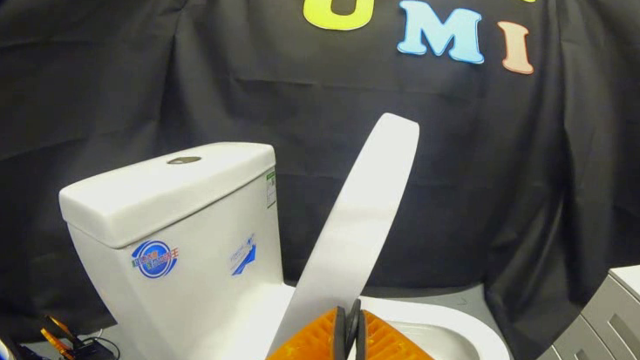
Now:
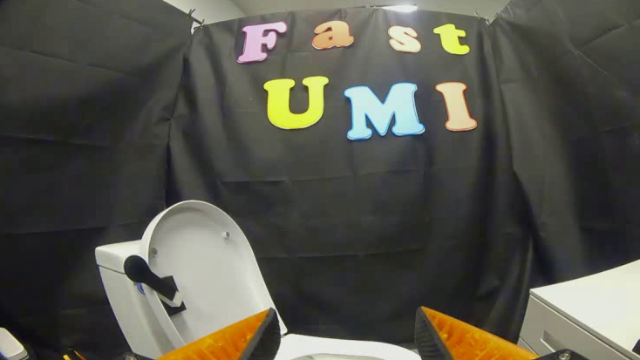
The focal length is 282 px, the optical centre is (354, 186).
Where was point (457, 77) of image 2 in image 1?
[520, 20]
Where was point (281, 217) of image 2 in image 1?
[303, 129]
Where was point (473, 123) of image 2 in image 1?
[530, 68]
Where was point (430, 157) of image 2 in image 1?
[483, 90]
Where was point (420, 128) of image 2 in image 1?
[479, 58]
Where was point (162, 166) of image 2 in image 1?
[163, 61]
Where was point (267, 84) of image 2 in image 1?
out of view
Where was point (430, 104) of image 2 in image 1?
[490, 37]
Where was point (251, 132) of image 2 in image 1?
[280, 28]
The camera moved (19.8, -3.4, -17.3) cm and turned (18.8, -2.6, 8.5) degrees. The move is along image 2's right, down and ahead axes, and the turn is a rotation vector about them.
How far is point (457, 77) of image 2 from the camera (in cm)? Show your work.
In image 1: (520, 20)
Lens distortion: too large to triangulate
Estimated depth ≈ 141.3 cm
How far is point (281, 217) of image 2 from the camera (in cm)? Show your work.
In image 1: (303, 129)
Lens distortion: too large to triangulate
Estimated depth ≈ 140.2 cm
